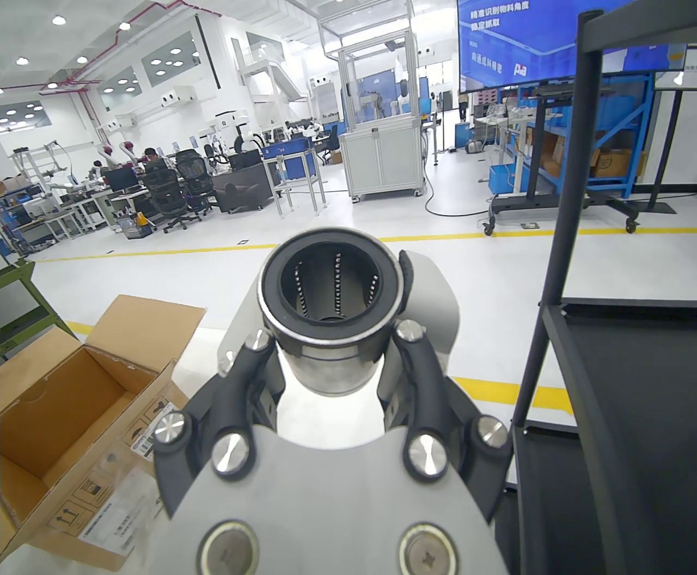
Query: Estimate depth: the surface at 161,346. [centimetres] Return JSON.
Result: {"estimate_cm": 42.8}
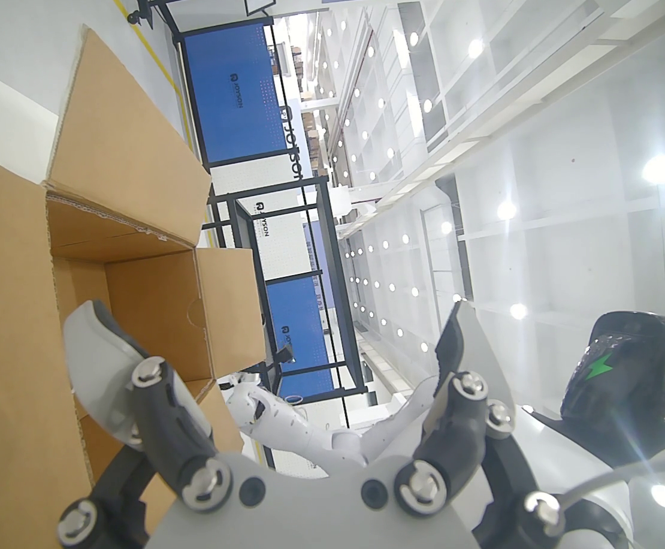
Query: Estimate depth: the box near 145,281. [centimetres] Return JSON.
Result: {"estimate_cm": 45.9}
